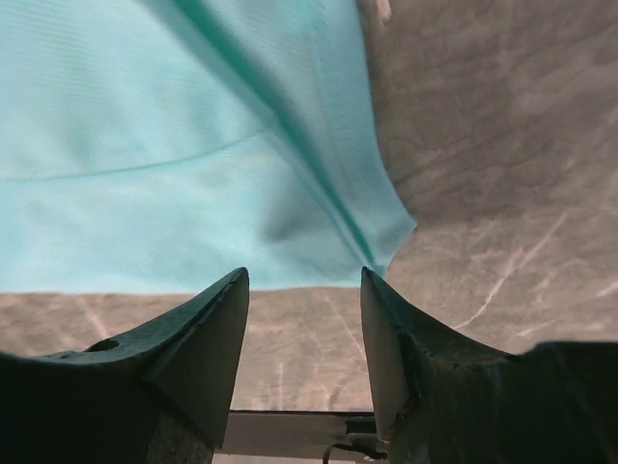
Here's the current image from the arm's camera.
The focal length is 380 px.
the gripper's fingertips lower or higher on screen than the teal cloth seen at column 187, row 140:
Lower.
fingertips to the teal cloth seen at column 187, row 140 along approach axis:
1 inch.
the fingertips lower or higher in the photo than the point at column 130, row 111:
Lower.
